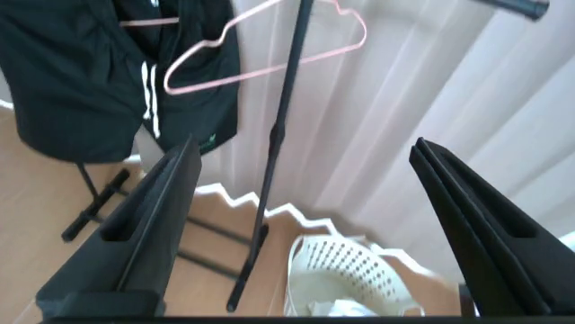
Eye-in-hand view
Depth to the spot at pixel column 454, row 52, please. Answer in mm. about 706 millimeters
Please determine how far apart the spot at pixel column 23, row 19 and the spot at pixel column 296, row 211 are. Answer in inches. about 47.5 inches
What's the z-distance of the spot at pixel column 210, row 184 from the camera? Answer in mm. about 1505 millimeters
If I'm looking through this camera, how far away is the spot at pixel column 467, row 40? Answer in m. about 0.675 meters
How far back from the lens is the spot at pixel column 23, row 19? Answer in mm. about 485 millimeters
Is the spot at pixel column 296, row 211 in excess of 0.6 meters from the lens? yes
